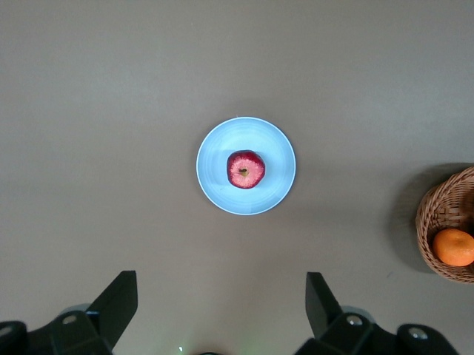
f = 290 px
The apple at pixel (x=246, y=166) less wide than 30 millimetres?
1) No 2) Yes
1
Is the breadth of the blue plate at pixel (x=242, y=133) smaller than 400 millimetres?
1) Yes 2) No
1
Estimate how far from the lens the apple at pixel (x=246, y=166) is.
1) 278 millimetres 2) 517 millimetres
2
